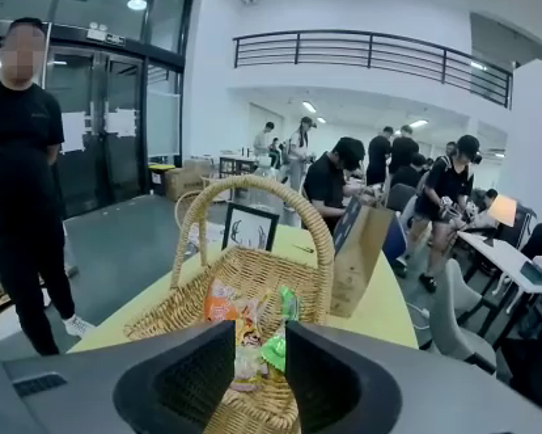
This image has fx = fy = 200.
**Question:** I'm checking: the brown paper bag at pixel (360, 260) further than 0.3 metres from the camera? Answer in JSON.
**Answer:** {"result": true}

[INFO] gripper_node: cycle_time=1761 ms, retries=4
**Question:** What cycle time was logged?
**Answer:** The logged cycle time was 1761 ms.

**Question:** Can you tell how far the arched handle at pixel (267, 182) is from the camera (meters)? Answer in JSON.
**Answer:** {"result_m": 0.15}

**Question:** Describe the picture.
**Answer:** A black gripper faces a wicker basket holding colorful packets on a yellowish table, with a paper bag and a framed picture nearby and several people in dark clothes in the room behind.

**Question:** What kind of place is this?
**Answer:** A busy indoor workspace

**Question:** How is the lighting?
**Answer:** Bright, cool indoor light

